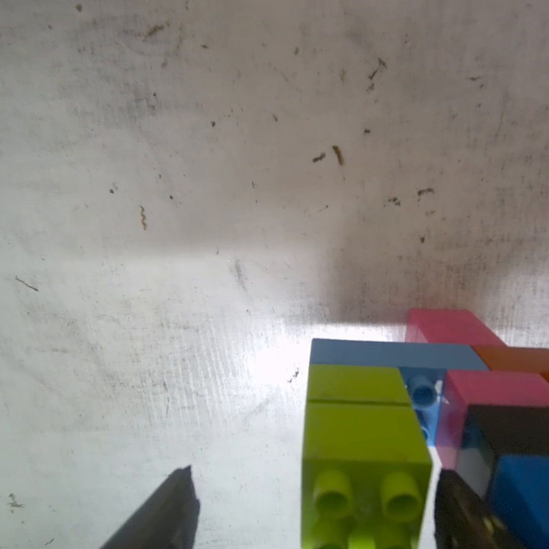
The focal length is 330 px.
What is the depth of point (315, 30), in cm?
13.7
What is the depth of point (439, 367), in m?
0.111
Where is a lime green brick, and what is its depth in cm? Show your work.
Pixel: (365, 470)
Endpoints: (301, 482), (427, 487)
Span in pixels = √((427 − 301)² + (487 − 482)²) = 126 px
Actual span ≈ 3.0 cm
Depth = focal length × actual span / span in pixels = 330 × 3.0 / 126 = 7.9 cm
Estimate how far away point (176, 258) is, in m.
0.167
